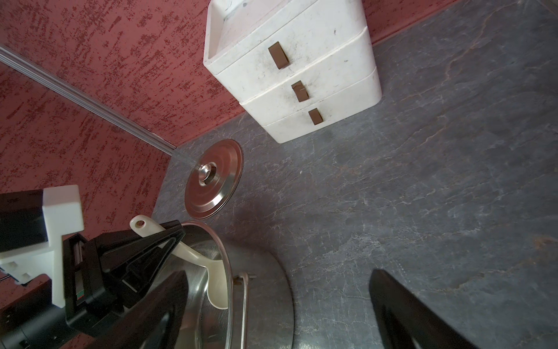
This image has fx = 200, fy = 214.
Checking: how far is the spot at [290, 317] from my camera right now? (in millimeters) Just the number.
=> 328
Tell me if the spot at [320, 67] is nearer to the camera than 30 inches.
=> yes
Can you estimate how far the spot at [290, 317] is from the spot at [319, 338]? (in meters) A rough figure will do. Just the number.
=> 0.05
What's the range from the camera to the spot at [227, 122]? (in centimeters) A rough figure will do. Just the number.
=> 74
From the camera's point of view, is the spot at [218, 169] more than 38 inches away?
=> no
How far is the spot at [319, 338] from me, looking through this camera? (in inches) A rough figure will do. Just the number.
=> 12
